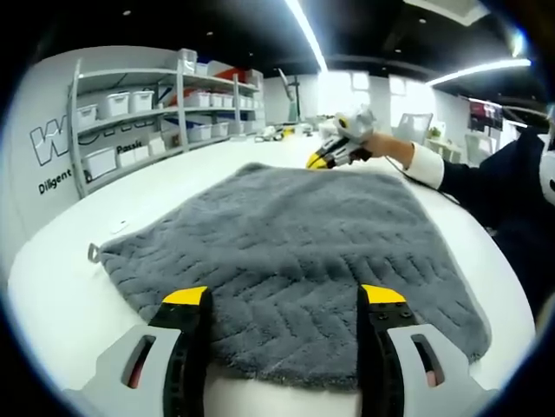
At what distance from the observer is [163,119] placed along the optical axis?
2.26 m

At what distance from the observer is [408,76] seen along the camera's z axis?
3.64 m

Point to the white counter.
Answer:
[52, 295]

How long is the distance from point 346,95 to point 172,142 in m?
5.10

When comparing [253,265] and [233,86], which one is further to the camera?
[233,86]

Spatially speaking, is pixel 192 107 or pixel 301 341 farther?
pixel 192 107

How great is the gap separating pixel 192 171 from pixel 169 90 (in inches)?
114.32

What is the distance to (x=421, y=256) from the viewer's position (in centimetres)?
12.8

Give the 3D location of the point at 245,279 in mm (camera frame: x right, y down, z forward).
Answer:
(-26, 54, 129)

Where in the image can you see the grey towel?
[295, 252]

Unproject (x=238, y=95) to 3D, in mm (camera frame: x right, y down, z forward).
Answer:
(-825, -2161, 3013)

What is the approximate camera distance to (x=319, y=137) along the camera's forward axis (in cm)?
113.8

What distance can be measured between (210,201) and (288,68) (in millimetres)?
6053

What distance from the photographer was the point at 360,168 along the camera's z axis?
0.44 meters

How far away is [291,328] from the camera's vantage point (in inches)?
3.48

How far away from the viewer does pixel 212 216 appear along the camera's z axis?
20.5 centimetres

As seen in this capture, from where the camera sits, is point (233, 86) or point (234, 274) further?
point (233, 86)

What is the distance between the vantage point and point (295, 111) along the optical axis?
6.387 feet

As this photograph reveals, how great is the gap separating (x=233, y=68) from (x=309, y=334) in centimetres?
521.6
